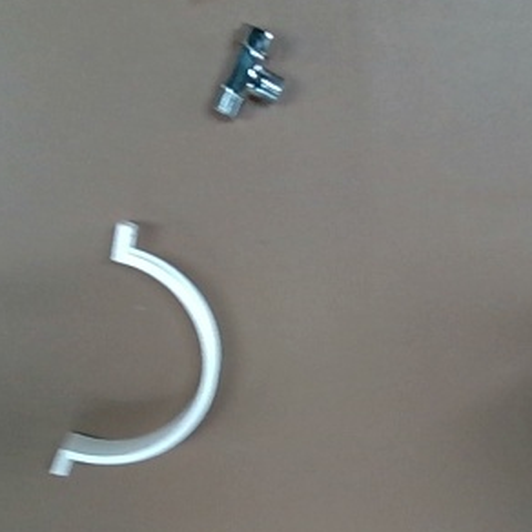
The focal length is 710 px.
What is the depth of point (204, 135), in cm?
47.9
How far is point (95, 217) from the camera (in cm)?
49.0
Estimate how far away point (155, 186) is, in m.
0.49
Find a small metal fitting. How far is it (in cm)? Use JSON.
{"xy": [245, 73], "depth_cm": 45.9}
